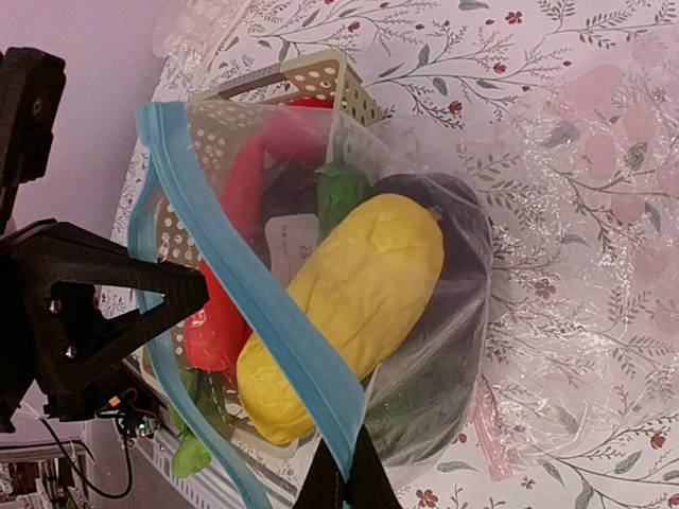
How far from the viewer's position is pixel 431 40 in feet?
0.957

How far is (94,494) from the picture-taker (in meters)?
0.551

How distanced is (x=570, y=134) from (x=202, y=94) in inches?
13.05

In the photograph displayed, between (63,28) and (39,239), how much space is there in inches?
25.02

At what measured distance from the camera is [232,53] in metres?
0.454

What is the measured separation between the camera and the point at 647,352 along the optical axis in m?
0.174

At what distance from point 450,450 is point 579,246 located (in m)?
0.174

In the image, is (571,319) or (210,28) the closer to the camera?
(571,319)

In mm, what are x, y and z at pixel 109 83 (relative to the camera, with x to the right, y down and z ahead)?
(-441, -323, 540)

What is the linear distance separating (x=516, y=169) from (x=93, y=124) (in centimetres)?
68.3

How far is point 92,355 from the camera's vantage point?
0.120 meters

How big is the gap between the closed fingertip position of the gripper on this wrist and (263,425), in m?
0.057

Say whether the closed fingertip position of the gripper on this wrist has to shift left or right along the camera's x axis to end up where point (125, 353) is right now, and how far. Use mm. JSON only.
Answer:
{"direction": "left", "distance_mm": 91}

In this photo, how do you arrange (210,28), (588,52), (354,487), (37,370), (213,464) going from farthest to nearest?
(210,28) > (213,464) > (588,52) > (37,370) > (354,487)

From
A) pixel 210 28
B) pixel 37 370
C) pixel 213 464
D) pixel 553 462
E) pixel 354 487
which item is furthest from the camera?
pixel 210 28

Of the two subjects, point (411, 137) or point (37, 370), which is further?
point (411, 137)

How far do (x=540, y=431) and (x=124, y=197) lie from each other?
2.202ft

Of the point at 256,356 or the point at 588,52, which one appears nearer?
the point at 256,356

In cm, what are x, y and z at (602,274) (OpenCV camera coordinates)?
(17.5, 1.4, 20.0)

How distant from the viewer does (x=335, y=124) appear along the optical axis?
0.229 metres

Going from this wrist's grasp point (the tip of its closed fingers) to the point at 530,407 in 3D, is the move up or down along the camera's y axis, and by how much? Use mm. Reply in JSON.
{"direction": "down", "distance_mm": 55}

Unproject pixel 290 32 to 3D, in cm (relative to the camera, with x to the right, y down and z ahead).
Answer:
(-6.4, -27.8, 39.6)

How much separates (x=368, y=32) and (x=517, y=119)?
18.8cm

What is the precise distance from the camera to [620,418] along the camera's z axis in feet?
0.576

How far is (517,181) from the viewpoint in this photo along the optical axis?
9.44 inches

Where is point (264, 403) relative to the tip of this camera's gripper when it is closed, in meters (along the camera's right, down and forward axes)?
(-0.032, 0.007, 0.039)

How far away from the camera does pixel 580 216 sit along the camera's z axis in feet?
0.696
